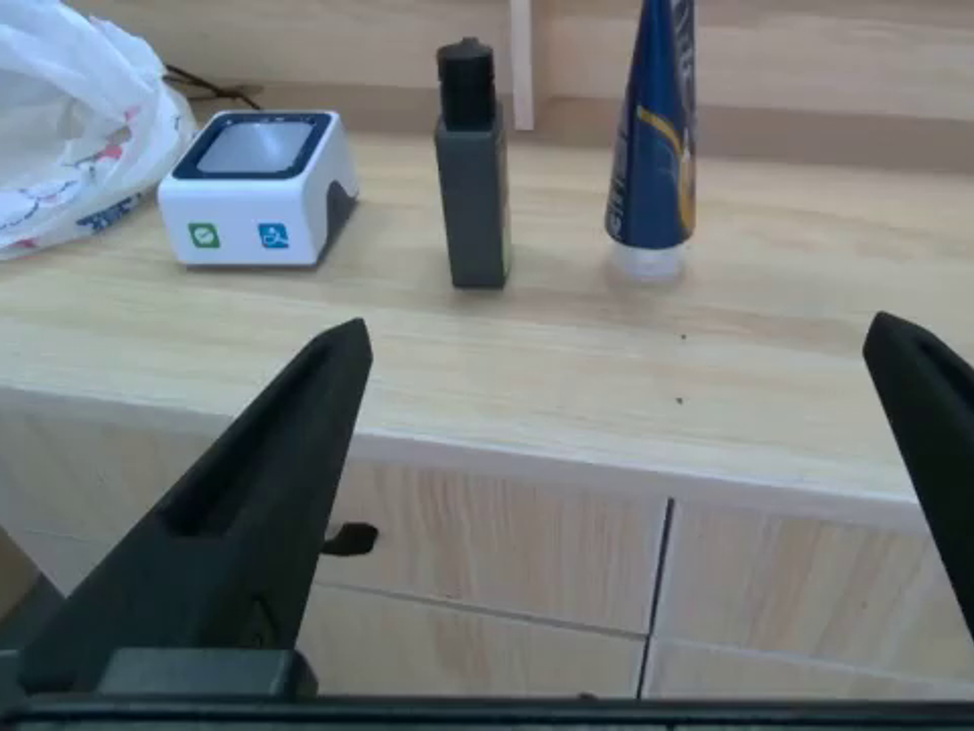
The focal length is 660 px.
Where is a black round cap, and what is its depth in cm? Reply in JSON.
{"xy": [465, 59], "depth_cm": 34.6}
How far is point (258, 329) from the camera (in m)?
0.42
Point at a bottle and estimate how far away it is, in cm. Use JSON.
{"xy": [469, 124], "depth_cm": 36.6}
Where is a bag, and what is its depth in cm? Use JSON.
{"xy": [59, 122], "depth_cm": 62.8}
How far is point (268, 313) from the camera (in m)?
0.43
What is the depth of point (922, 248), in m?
0.48
